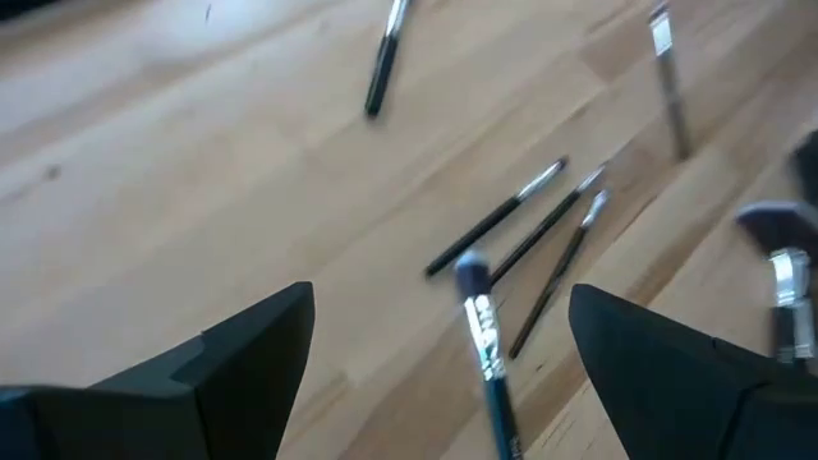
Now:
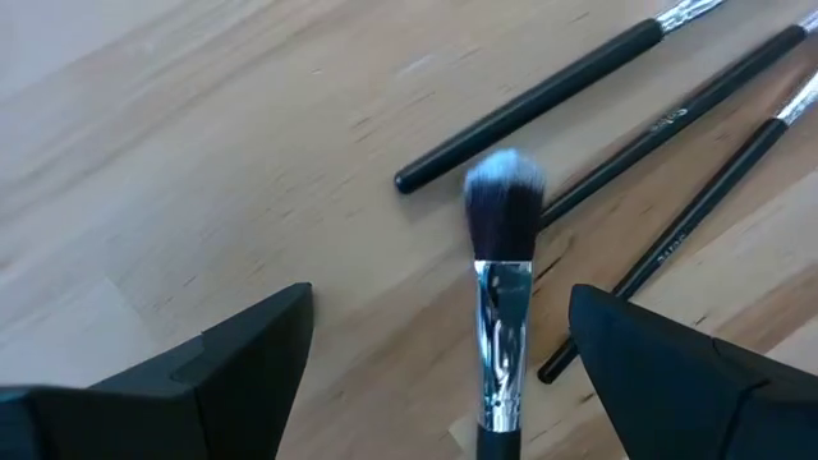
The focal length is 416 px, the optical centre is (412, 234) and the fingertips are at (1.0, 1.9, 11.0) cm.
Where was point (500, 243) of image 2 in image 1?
[475, 290]
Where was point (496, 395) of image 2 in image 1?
[488, 361]
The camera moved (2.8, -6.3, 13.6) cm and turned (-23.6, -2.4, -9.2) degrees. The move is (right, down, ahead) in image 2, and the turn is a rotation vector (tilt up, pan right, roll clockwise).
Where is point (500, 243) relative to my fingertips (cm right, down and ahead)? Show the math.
Match in image 1: (475, 290)
Lens distortion: small
Without the rotation = (475, 290) rotated by (23.6, 2.4, 9.2) degrees = (499, 127)
Disparity in y = 127 - 243 = -116 px
Pixels from centre = 127 - 234 = -107 px
Depth = (focal length × move down - pixels from centre × move ahead) / disparity = (416 × (-6.3) - (-107) × 13.6) / (-116) = (-2620.8 - (-1455.2)) / (-116) = -1165.6 / (-116) = 10.0 cm
Right of the camera = (x - centre x) × depth / focal length = (500 - 412) × 10.0 / 416 = 2.1 cm
Down from the camera = (y - centre y) × depth / focal length = (243 - 234) × 10.0 / 416 = 0.2 cm
From the fingertips = (right, down, depth) - fingertips = (2.1, 0.2, 10.0) - (1.0, 1.9, 11.0) = (1.1, -1.7, -1.0) cm
Between the fingers? no
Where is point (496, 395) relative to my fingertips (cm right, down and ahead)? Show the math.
Match in image 1: (488, 361)
Lens distortion: small
Without the rotation = (488, 361) rotated by (23.6, 2.4, 9.2) degrees = (496, 198)
Disparity in y = 198 - 395 = -197 px
Pixels from centre = 198 - 234 = -36 px
Depth = (focal length × move down - pixels from centre × move ahead) / disparity = (416 × (-6.3) - (-36) × 13.6) / (-197) = (-2620.8 - (-489.6)) / (-197) = -2131.2 / (-197) = 10.8 cm
Right of the camera = (x - centre x) × depth / focal length = (496 - 412) × 10.8 / 416 = 2.2 cm
Down from the camera = (y - centre y) × depth / focal length = (395 - 234) × 10.8 / 416 = 4.2 cm
From the fingertips = (right, down, depth) - fingertips = (2.2, 4.2, 10.8) - (1.0, 1.9, 11.0) = (1.2, 2.3, -0.2) cm
Between the fingers? no
